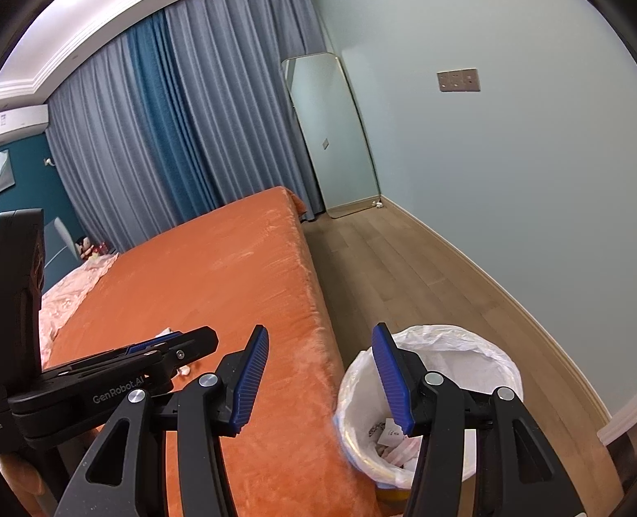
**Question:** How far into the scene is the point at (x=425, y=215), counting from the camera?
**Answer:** about 148 cm

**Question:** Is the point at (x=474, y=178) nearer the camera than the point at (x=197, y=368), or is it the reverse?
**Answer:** the point at (x=197, y=368)

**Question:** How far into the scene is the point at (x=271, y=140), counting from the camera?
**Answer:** about 183 cm

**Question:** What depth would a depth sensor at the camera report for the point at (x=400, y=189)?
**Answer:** about 170 cm

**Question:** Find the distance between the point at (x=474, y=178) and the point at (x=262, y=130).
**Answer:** about 154 cm

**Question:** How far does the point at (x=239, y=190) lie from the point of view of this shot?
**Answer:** about 196 cm

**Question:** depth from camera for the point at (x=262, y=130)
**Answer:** about 177 cm

